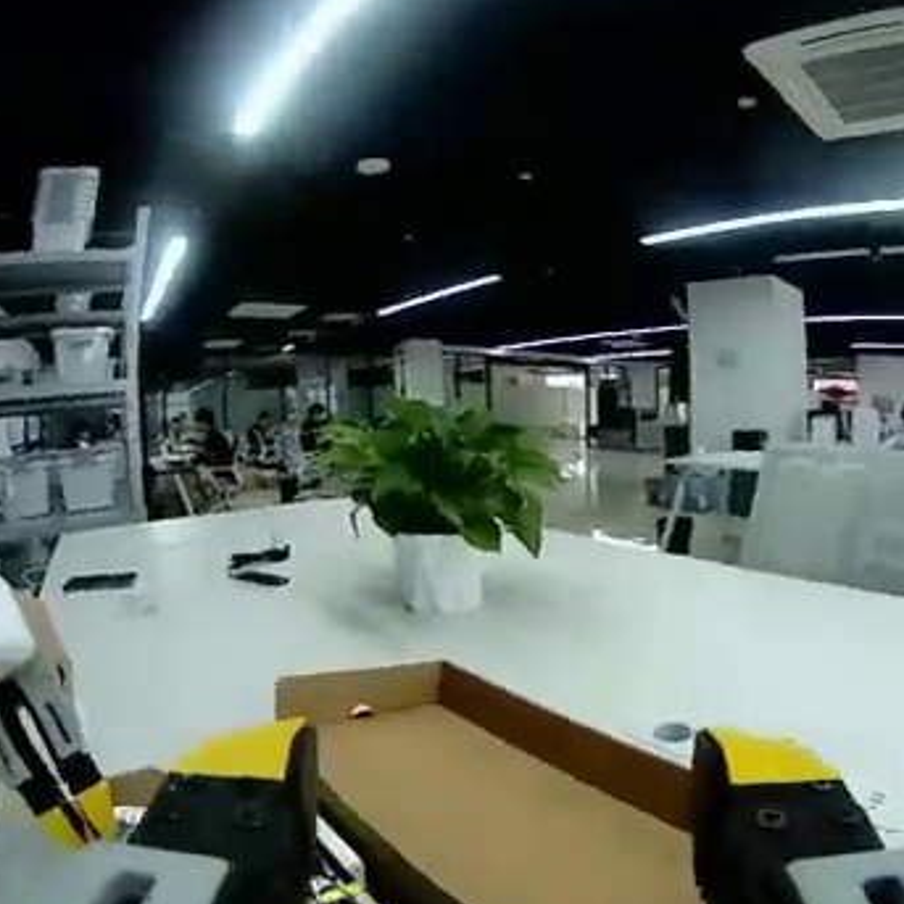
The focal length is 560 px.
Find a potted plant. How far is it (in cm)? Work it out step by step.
Position in the image: (452, 480)
Edges: (383, 527), (531, 441)
Apparent size = √((531 − 383)² + (527 − 441)²) = 171 px
True size ≈ 25.0 cm
Depth = focal length × true size ÷ apparent size = 560 × 25.0 ÷ 171 = 81.9 cm
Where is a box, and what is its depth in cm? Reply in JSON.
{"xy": [523, 842], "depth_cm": 26.0}
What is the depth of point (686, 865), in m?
0.241
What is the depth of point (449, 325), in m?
5.401
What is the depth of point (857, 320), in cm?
479.4
